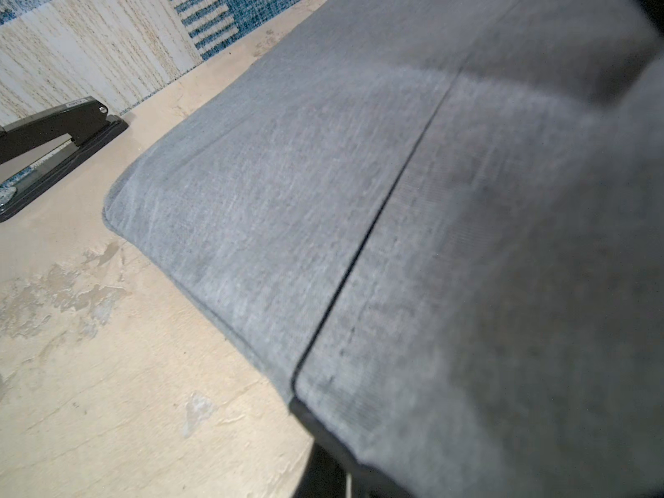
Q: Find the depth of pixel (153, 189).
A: 16.7 cm, roughly.
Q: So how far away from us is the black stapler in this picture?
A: Roughly 31.1 cm from the viewpoint.
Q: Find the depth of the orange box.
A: This photo doesn't show any orange box.
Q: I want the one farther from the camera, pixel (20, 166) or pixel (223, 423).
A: My answer is pixel (20, 166).
